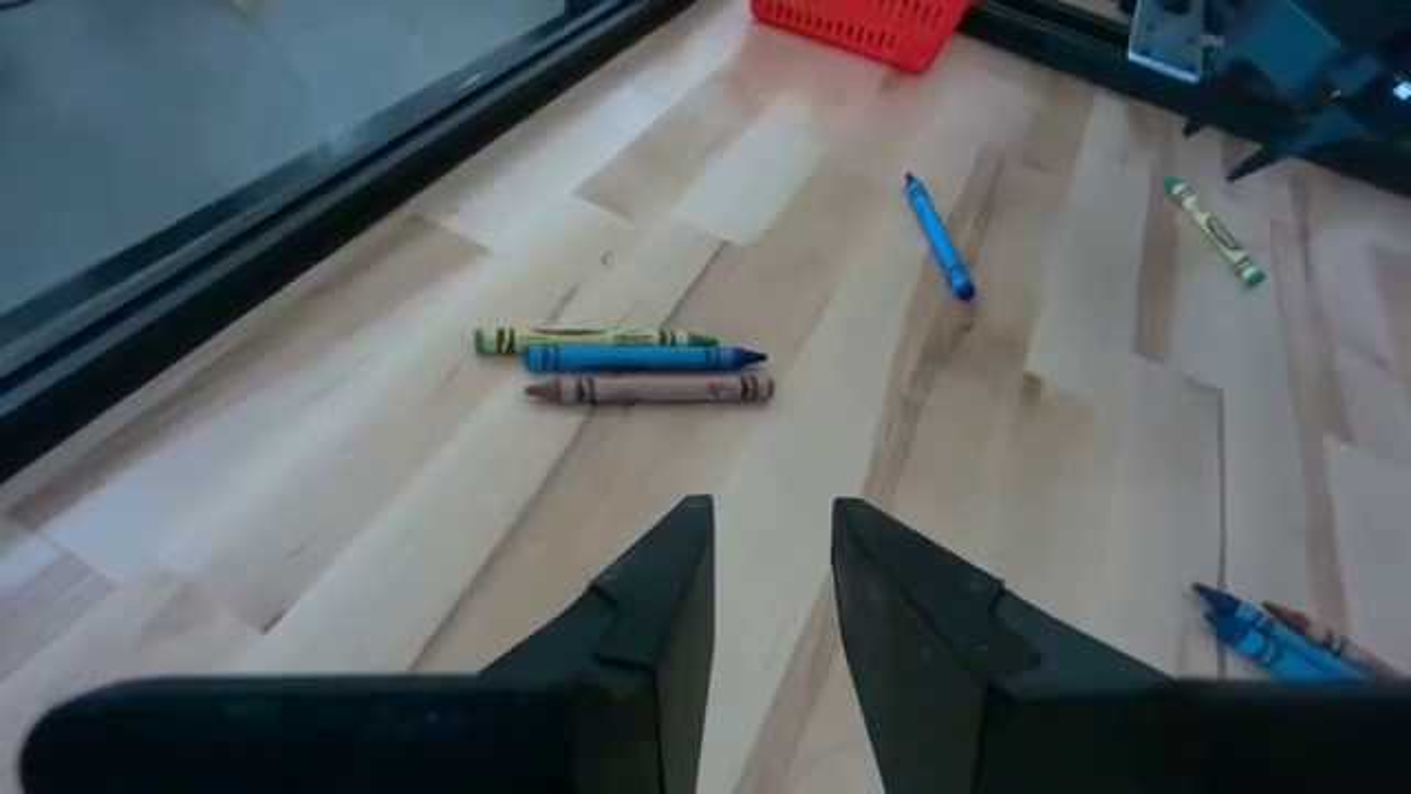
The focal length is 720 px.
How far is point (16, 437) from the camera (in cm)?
21.0
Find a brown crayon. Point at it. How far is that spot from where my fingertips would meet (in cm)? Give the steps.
Where the fingertips would meet: pixel (778, 528), depth ≈ 11.0 cm
Brown crayon: pixel (722, 387), depth ≈ 26.8 cm
Forward = object depth - fingertip depth = 26.8 - 11.0 = 15.8 cm
Right of the fingertips ≈ -0.6 cm
Down from the fingertips ≈ -2.5 cm
Distance = √(forward² + right² + down²) = √(15.8² + (-0.6)² + (-2.5)²) = 16.0 cm
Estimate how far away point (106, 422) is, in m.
0.23
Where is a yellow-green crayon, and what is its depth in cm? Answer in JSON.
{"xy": [1231, 250], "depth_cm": 39.5}
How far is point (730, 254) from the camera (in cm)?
32.7
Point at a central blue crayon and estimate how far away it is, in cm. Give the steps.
Position in the image: (545, 360)
Edges: (525, 359), (766, 359)
Apparent size = 766 - 525 = 241 px
True size ≈ 9.2 cm
Depth = focal length × true size / apparent size = 720 × 9.2 / 241 = 27.5 cm
